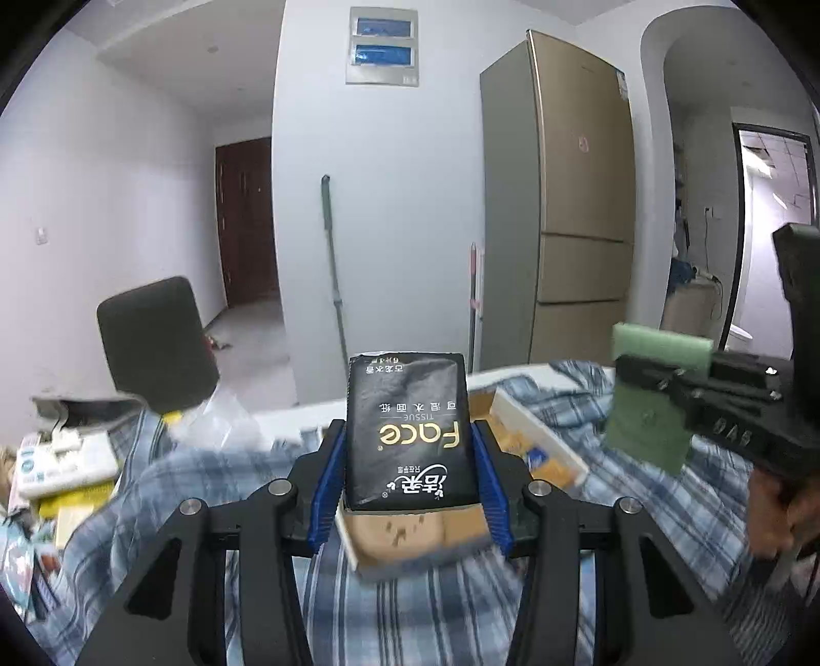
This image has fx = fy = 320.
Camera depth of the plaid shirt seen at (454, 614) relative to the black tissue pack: farther.
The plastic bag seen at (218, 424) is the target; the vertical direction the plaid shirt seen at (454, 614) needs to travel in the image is up.
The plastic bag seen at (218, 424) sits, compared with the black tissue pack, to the left in the photo.
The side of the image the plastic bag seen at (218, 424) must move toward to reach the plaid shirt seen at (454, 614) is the right.
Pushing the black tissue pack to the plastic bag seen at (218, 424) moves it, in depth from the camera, farther
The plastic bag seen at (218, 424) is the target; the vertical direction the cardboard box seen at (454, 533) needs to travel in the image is up.
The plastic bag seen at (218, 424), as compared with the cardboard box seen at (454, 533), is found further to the left in the image.
